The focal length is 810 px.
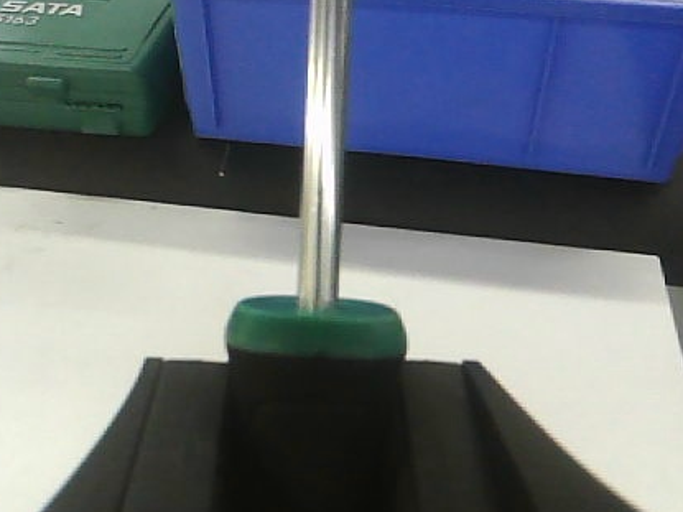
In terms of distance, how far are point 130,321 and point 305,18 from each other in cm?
29.1

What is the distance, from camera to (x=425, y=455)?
0.330 ft

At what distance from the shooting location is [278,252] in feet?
2.35

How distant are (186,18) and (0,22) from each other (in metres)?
0.24

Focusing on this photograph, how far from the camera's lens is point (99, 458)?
0.10 meters

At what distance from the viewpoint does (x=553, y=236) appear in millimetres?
724

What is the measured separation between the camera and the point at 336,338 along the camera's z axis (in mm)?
110

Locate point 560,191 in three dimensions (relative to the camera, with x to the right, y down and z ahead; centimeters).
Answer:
(19.6, -5.8, 73.7)

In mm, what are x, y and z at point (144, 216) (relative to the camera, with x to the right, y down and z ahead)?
(-184, -37, 754)

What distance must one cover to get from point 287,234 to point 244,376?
0.62 m

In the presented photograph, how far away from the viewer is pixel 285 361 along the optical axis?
0.359 ft

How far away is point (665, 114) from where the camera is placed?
682 mm

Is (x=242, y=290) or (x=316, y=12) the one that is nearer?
(x=316, y=12)

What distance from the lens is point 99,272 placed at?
693mm

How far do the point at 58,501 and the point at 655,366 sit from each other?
593 mm

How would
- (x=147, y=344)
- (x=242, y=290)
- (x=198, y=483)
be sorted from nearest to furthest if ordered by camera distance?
(x=198, y=483)
(x=147, y=344)
(x=242, y=290)

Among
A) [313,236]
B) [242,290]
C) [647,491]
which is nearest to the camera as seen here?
[313,236]

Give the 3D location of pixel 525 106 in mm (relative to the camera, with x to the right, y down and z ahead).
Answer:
(158, -129, 700)

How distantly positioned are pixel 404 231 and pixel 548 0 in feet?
0.77

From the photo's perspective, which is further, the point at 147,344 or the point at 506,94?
the point at 506,94

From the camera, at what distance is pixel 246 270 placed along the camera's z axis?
697 millimetres

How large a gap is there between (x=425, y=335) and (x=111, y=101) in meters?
0.37

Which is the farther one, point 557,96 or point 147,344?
point 557,96
